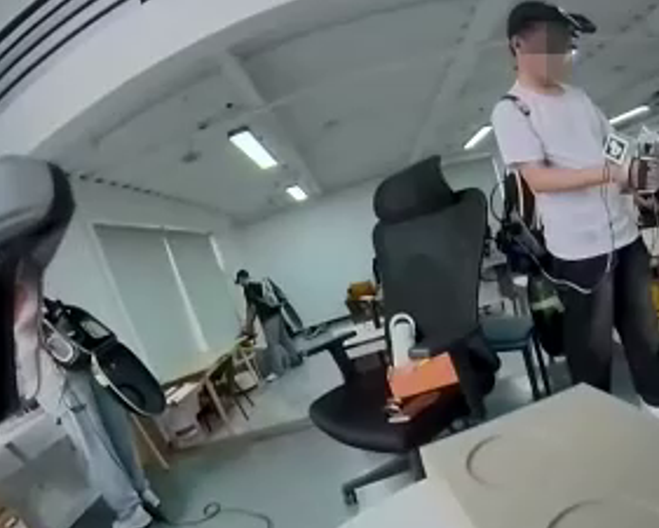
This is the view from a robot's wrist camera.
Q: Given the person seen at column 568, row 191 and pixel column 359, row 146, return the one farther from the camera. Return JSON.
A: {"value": "pixel column 359, row 146"}
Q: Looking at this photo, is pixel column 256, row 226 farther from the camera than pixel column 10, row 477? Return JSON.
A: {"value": true}
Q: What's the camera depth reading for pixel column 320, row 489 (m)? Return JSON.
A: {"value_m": 1.4}
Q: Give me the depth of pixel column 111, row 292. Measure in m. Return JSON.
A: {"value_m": 3.4}
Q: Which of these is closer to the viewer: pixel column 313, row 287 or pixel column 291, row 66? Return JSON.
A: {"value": "pixel column 291, row 66"}
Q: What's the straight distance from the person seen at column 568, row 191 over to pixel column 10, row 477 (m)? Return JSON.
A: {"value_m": 2.9}
